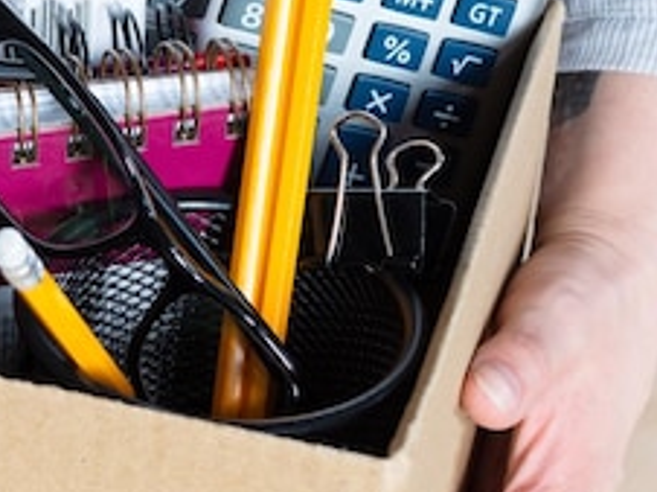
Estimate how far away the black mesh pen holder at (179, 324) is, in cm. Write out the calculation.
Opposite edges: (19, 301), (405, 393)
Actual size ≈ 11.7 cm
Apparent size = √((405 − 19)² + (393 − 301)²) = 397 px
Focal length ≈ 2280 px
Distance = focal length × actual size / apparent size = 2280 × 11.7 / 397 = 67.2 cm
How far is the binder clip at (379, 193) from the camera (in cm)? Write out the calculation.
Opposite edges: (372, 113), (372, 266)
Actual size ≈ 4.5 cm
Apparent size = 266 − 113 = 153 px
Distance = focal length × actual size / apparent size = 2280 × 4.5 / 153 = 67.1 cm
